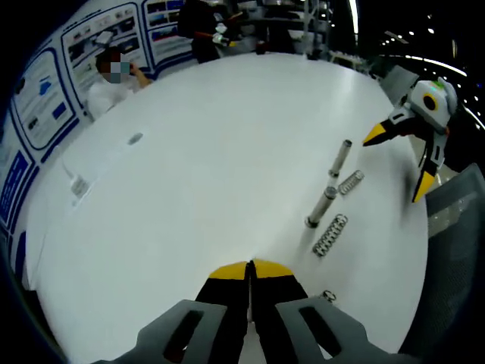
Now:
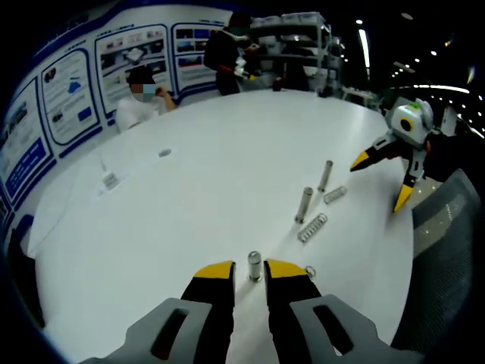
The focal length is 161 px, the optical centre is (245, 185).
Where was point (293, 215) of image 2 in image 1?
[304, 216]
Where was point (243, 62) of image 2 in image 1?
[222, 29]
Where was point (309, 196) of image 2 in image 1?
[330, 199]
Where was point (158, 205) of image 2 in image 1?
[130, 215]
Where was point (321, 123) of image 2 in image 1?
[317, 87]
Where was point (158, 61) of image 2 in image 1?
[130, 39]
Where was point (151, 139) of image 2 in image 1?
[122, 123]
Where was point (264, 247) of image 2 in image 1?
hidden
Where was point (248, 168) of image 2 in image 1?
[237, 148]
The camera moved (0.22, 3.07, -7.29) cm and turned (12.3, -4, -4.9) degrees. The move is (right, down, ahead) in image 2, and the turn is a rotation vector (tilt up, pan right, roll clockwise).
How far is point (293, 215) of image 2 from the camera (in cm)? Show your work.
In image 1: (304, 216)
Lens distortion: small
Corrected for the turn = (304, 216) rotated by (-12.3, 4, 4.9) degrees = (317, 262)
Shift in y = 262 - 215 = 47 px
Pixels from centre = 262 - 185 = 77 px
Depth = (focal length · move down - pixels from centre · move ahead) / shift = (161 · 3.07 - 77 · (-7.29)) / 47 = (494.27 - (-561.33)) / 47 = 1055.6 / 47 = 22.5 cm
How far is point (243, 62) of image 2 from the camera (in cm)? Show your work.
In image 1: (222, 29)
Lens distortion: too large to triangulate
Depth ≈ 107.5 cm
